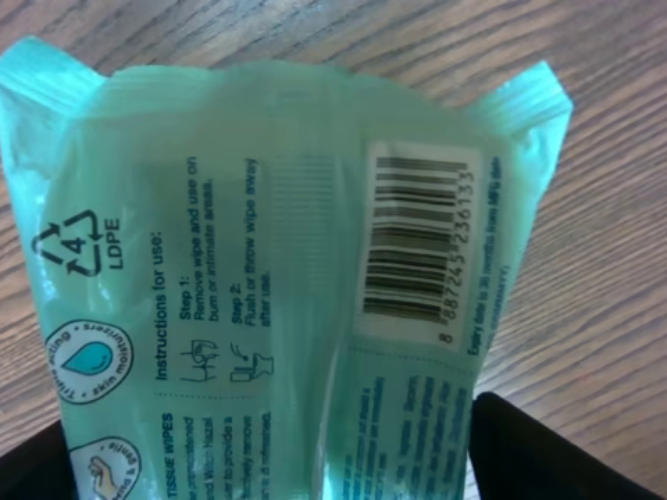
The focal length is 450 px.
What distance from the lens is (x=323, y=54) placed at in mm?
150

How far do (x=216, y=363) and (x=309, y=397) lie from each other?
0.016 metres

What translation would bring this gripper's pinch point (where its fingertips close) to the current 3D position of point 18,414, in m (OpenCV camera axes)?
(-0.134, 0.039, 0.097)

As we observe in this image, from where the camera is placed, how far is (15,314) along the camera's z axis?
0.570 feet

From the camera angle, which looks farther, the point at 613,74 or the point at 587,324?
the point at 587,324

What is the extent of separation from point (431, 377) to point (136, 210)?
1.97 inches

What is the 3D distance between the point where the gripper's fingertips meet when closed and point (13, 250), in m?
0.140

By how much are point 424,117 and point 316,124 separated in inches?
0.62

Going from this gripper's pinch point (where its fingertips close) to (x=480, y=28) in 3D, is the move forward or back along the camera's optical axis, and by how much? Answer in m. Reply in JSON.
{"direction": "forward", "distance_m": 0.057}

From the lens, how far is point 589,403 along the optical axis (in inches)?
8.45

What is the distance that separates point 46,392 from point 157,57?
149mm

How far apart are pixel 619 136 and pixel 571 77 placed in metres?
0.030

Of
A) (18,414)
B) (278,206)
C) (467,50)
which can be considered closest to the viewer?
(278,206)

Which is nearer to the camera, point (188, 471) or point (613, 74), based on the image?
point (188, 471)

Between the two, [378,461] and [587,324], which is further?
[587,324]

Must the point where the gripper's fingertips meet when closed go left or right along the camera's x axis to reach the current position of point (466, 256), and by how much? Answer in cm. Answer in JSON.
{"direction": "right", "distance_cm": 2.5}

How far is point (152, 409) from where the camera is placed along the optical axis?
0.067 meters

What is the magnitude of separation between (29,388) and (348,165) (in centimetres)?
19.6

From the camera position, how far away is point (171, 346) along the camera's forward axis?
0.064 metres

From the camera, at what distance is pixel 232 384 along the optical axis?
68mm

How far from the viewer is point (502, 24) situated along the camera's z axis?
15.2 centimetres

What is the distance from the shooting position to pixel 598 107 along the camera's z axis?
0.165 m

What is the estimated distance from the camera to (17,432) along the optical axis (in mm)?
195

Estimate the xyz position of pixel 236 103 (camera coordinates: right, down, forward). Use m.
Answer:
(-0.014, -0.020, 0.062)

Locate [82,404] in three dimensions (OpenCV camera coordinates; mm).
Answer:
(-37, 23, 64)

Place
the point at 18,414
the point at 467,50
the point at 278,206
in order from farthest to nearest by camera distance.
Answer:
the point at 18,414 > the point at 467,50 > the point at 278,206

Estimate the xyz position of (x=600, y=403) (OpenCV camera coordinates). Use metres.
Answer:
(0.123, 0.071, 0.215)
